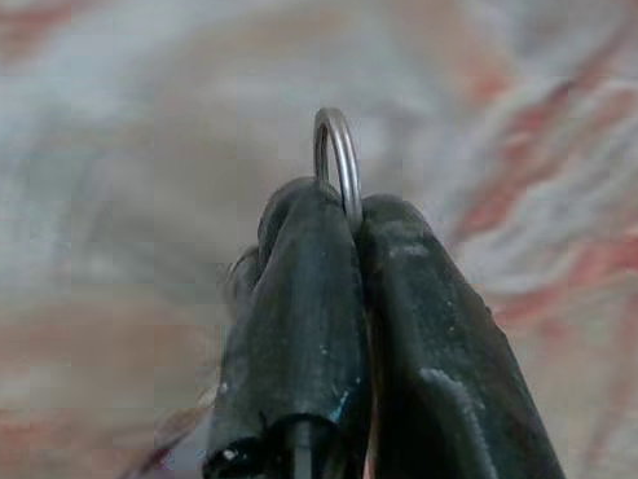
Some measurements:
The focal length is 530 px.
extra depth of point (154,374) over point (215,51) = 8.1 cm.
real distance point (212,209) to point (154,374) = 10.0 cm.
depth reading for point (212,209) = 22.3 cm.
